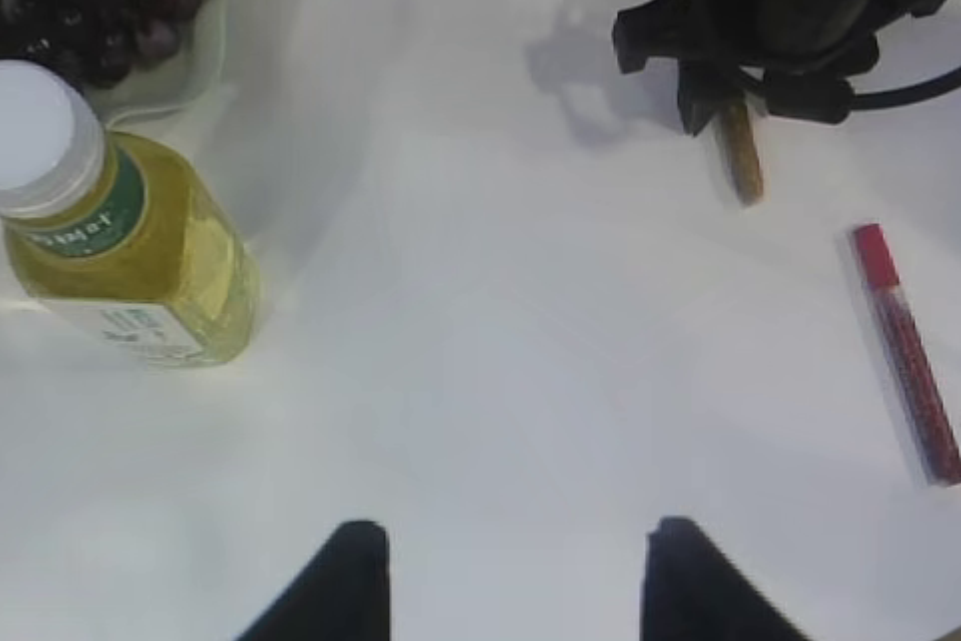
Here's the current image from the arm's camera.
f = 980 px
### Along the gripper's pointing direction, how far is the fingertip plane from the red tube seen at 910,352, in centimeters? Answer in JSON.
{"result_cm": 33.9}

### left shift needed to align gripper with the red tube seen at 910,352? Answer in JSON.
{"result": false}

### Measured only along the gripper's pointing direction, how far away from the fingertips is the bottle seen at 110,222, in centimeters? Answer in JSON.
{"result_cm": 19.7}

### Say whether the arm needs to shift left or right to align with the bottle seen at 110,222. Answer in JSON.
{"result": "left"}

